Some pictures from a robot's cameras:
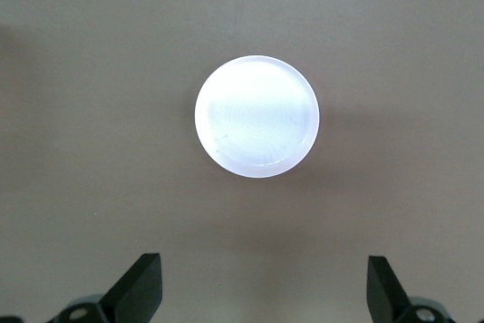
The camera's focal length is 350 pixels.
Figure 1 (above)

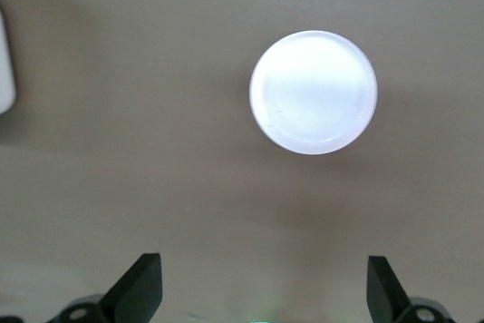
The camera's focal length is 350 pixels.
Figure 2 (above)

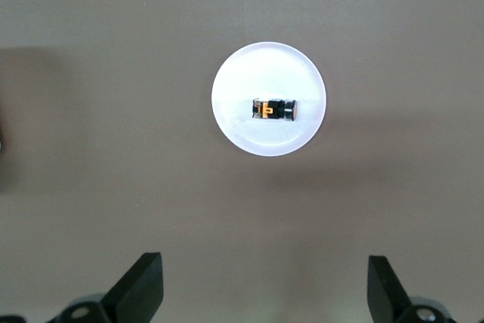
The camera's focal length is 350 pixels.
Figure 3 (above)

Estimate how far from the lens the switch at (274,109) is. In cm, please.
54.6
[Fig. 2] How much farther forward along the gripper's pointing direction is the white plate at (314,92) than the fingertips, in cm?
37.8
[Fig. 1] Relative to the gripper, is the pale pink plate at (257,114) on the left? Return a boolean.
true
